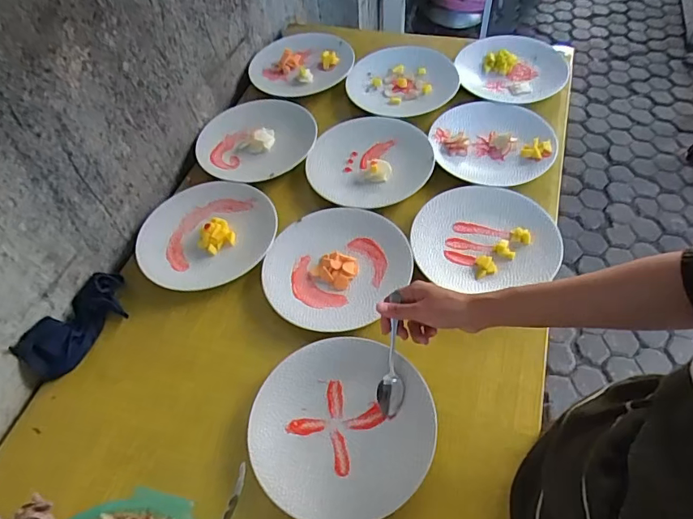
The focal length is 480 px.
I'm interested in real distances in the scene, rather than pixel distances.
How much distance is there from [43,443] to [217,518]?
23.5 cm

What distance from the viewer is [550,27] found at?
2343mm

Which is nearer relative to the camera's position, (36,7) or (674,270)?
(674,270)

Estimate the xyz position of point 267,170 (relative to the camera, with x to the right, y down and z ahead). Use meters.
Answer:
(-0.126, -0.146, 0.808)

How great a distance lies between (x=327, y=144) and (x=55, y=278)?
43.2 centimetres

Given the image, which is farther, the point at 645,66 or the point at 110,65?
the point at 645,66

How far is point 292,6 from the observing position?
112.0 centimetres

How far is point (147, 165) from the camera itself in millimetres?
751

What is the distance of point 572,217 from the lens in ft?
5.42

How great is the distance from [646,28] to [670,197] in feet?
3.64

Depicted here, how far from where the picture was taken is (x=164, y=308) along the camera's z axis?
2.160 feet

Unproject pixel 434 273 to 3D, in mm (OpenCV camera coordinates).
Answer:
(120, 19, 644)

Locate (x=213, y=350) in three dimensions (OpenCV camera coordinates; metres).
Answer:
(-0.167, 0.117, 0.622)

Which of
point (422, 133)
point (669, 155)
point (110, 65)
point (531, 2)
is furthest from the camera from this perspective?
point (531, 2)

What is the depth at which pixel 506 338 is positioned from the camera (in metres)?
0.58

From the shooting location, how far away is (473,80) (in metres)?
0.87

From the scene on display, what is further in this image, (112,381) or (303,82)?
(303,82)

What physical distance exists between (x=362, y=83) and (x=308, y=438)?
64.4cm

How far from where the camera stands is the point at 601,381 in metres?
1.30

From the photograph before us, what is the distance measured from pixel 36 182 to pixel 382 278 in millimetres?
427

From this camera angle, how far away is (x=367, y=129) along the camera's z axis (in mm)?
822

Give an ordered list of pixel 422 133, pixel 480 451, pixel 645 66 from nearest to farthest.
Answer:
1. pixel 480 451
2. pixel 422 133
3. pixel 645 66

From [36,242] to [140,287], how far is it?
0.441ft
